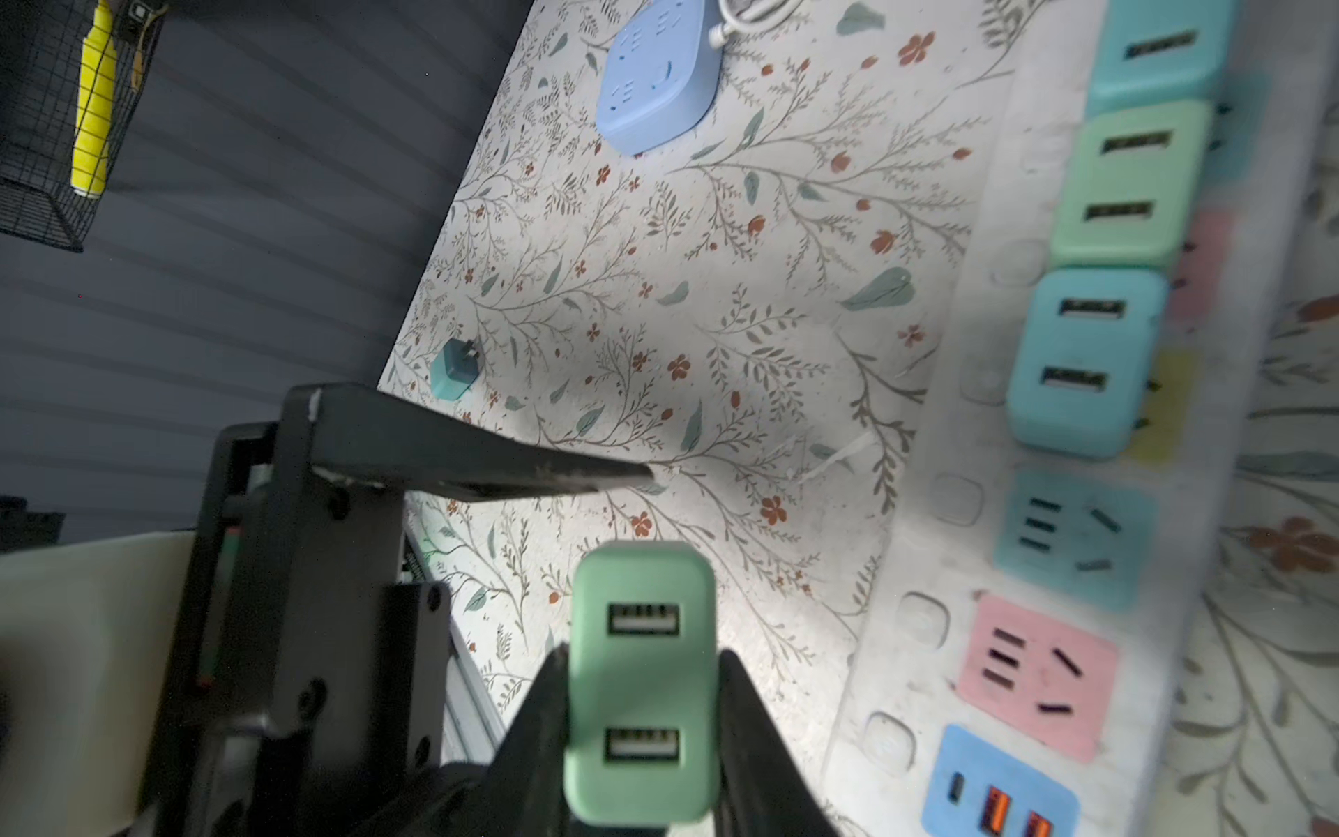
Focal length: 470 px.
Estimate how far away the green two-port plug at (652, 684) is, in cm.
7.9
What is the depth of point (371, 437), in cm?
10.9
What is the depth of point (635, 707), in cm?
7.7
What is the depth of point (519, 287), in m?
0.45
